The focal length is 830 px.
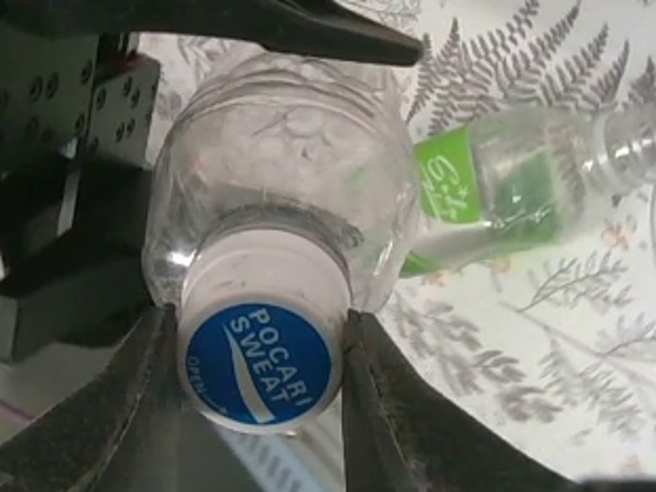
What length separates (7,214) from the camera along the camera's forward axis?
0.700ft

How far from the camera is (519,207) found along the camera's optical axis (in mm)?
337

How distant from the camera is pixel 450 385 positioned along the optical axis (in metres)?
0.42

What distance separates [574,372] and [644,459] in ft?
0.15

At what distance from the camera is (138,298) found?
0.767 feet

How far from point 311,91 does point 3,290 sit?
0.09 m

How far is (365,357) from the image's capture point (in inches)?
4.59

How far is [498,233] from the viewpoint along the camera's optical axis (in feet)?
1.15

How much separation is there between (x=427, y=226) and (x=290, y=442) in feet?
0.71

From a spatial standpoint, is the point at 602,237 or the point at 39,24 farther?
the point at 602,237

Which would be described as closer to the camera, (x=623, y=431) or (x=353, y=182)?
(x=353, y=182)

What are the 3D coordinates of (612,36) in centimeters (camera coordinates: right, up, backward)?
(12.0, 8.8, -35.4)

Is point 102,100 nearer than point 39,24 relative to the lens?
No

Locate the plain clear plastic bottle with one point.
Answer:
(275, 167)

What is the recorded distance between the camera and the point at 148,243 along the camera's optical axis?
0.594 ft

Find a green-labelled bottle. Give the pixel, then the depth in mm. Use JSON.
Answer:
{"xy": [507, 180], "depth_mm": 333}

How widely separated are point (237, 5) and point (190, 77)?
1.263ft

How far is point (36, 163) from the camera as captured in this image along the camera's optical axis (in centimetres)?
22.0

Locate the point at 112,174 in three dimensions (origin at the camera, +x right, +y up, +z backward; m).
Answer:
(-0.067, 0.022, -0.254)
